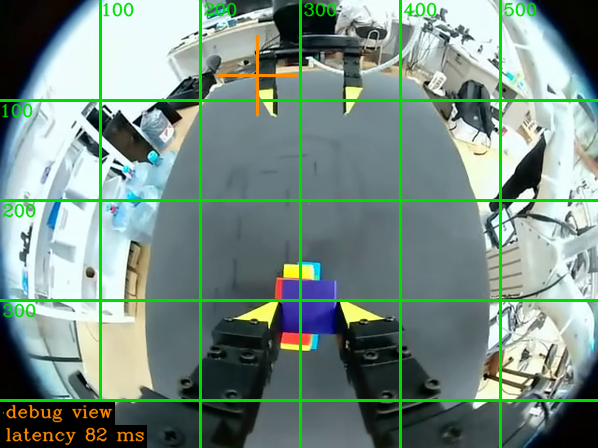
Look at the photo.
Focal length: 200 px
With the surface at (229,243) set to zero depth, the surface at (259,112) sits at 4.0 inches.
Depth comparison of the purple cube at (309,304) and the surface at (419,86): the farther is the surface at (419,86).
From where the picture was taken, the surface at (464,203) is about 11.8 inches away.
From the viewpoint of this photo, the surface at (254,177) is 13.6 inches away.
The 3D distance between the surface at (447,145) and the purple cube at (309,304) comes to 18.7 inches.
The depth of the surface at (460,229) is 11.3 inches.
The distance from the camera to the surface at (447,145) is 13.7 inches.
